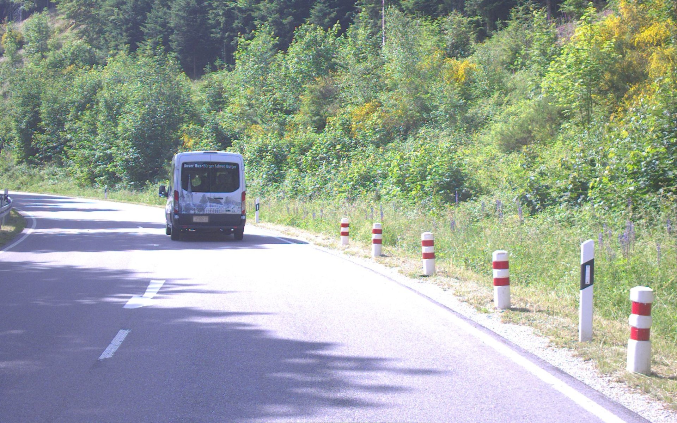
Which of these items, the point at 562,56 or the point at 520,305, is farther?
the point at 562,56

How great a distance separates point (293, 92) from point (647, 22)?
29600 mm

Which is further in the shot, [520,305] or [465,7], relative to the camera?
[465,7]

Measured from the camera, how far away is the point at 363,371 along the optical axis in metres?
10.3

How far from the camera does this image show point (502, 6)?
7202cm

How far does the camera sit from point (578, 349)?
11401 mm

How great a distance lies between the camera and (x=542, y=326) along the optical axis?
13302 mm

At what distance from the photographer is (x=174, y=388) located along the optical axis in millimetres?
9413

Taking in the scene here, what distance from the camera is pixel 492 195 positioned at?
3227cm

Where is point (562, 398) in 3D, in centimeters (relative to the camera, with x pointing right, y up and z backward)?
(167, -140, -892)

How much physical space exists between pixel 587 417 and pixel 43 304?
9605 mm

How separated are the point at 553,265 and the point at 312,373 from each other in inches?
380

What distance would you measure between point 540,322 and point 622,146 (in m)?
13.8

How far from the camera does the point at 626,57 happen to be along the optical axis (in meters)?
39.1

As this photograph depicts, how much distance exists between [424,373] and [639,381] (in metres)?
1.75

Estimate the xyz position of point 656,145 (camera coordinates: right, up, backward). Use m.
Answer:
(6.58, 1.27, -24.85)

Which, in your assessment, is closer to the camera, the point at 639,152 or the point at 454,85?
the point at 639,152

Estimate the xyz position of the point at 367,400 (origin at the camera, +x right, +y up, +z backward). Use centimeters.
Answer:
(23, -140, -879)

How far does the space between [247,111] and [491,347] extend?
66199mm

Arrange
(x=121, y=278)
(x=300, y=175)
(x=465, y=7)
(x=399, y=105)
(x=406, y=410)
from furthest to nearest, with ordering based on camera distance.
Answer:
(x=465, y=7) → (x=300, y=175) → (x=399, y=105) → (x=121, y=278) → (x=406, y=410)

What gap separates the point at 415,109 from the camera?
5513cm

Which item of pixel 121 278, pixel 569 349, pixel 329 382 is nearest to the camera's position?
pixel 329 382

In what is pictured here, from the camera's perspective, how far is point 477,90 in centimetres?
5687
